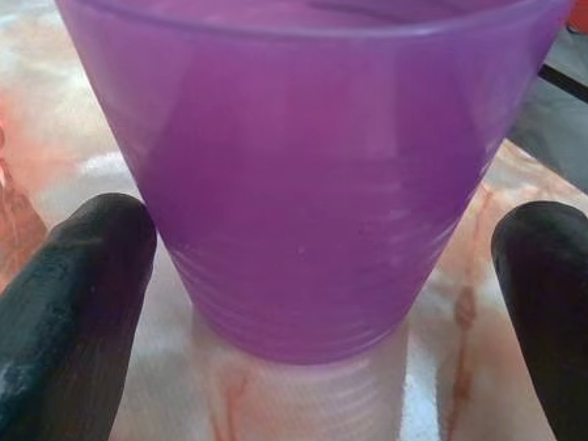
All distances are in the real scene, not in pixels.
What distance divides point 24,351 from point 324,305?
45mm

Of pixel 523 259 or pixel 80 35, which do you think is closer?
pixel 80 35

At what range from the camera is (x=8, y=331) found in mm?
61

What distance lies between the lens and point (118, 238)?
82 mm

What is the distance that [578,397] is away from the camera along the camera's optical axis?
0.240ft

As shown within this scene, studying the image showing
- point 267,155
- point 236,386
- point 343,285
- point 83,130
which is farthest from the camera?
point 83,130

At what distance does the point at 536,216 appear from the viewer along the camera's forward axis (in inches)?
3.45

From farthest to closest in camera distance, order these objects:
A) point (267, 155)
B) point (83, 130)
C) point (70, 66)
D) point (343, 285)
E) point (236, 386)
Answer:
point (70, 66) → point (83, 130) → point (236, 386) → point (343, 285) → point (267, 155)

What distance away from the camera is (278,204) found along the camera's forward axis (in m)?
0.07

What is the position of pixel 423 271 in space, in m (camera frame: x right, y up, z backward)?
(0.024, -0.009, -0.098)

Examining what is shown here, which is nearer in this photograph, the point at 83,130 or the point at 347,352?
the point at 347,352

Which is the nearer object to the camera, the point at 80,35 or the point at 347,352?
the point at 80,35

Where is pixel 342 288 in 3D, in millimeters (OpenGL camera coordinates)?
(8, -11, -85)

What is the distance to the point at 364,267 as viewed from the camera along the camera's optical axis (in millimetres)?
82

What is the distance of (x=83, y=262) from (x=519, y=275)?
0.07m

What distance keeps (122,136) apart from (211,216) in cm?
1.6

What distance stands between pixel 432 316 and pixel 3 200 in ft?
0.39

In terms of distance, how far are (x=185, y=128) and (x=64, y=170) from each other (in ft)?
0.36

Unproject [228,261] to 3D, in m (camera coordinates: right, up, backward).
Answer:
(-0.010, -0.006, -0.080)

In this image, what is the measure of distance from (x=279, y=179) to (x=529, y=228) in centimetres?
4.8

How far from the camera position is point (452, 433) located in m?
0.10

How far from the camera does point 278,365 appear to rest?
0.11 metres

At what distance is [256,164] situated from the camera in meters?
0.06
